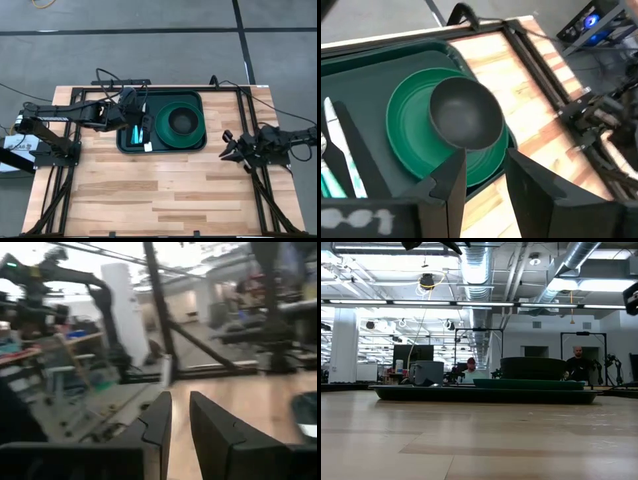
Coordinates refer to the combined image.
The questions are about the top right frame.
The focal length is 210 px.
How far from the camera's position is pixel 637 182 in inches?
22.05

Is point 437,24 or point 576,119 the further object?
point 437,24

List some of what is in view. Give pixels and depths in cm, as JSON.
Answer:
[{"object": "black napkin", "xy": [368, 165], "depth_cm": 36.2}]

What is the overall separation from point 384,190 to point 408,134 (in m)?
0.107

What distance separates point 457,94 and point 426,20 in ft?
5.320

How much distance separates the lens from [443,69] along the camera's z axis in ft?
1.553

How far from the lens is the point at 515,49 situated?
0.684 m

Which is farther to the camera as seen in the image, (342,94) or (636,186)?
(636,186)

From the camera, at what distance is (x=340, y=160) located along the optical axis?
0.344 m

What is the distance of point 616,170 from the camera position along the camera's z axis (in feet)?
1.936

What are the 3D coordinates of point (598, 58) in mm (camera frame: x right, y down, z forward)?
(1463, -743, 2697)

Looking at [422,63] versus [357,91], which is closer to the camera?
[357,91]

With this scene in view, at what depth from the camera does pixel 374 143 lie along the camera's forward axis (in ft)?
1.254

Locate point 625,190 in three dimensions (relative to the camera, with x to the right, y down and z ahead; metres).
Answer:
(0.415, 0.204, 0.622)

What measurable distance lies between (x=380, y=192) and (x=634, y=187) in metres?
0.601

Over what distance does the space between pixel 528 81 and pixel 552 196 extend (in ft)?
2.032

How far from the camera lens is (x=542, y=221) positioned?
0.221 ft

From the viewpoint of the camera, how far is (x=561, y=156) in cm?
58.7
